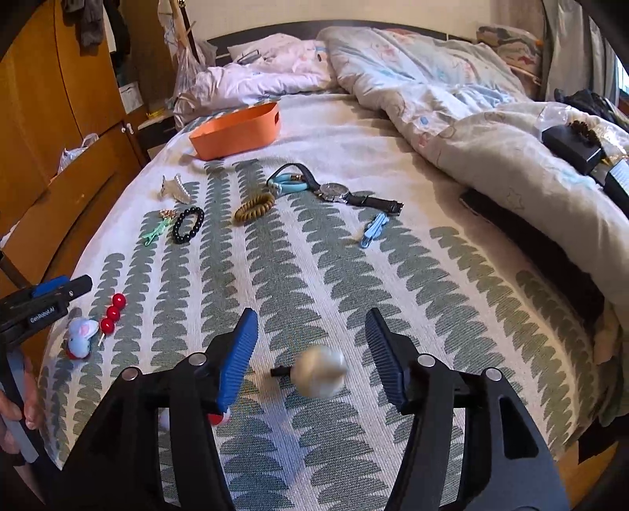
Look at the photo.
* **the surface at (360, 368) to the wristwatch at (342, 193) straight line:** 20.8 centimetres.
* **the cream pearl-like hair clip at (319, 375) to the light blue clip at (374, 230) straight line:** 17.0 centimetres.
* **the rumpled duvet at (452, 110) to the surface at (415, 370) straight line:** 49.3 centimetres.
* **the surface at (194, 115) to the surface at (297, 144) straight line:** 72.7 centimetres.
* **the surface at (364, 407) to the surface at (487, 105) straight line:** 92.2 centimetres.
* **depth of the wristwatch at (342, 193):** 29.7 centimetres.
